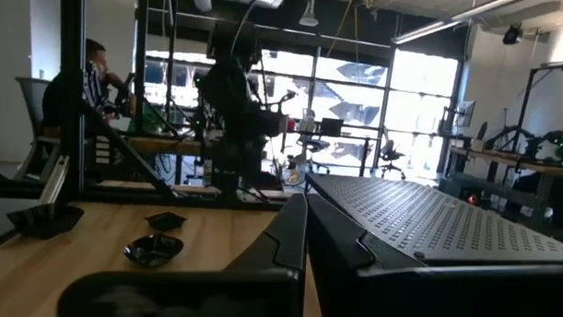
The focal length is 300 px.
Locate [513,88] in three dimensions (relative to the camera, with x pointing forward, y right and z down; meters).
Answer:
(4.511, 3.553, -1.078)

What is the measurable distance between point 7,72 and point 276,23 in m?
3.341

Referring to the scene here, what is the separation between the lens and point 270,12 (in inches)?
176.46

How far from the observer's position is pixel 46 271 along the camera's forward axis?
0.428 metres

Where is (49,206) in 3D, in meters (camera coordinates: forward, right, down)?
(0.566, -0.440, 0.092)

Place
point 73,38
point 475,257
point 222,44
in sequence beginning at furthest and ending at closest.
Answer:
point 73,38, point 222,44, point 475,257

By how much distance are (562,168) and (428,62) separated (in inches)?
106.15

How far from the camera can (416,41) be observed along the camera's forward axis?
15.659 ft

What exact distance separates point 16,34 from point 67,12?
3.615 m

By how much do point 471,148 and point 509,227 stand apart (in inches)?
154.71

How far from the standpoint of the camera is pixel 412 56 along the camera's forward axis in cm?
480.6

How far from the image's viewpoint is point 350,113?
4.846 meters

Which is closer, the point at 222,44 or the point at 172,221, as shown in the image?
the point at 222,44

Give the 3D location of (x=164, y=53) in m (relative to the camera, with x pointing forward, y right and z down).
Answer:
(3.574, -1.395, -1.247)

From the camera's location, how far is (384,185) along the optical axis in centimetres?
51.7

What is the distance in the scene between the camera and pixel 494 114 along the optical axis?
4521mm

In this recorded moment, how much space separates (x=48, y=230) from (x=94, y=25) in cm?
392.0

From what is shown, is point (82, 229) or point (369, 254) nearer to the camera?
point (369, 254)

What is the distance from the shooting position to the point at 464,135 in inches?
170.27

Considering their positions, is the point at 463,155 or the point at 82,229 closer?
the point at 82,229

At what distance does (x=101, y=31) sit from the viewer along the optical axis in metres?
3.558

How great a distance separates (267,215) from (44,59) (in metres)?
4.011

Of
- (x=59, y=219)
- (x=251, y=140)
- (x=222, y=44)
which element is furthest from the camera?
(x=59, y=219)
